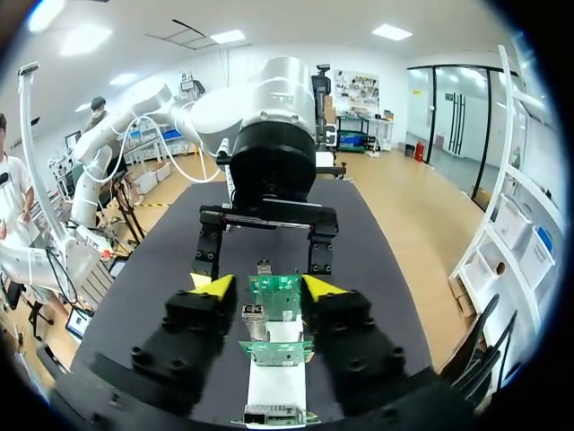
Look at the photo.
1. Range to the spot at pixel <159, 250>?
Close to 0.44 metres.
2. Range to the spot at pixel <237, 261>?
Close to 0.40 metres.
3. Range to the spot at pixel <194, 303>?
Close to 0.08 metres.
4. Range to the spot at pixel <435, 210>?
Close to 1.68 metres.
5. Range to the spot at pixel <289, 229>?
Close to 0.48 metres.
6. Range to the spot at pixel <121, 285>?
Close to 0.32 metres.
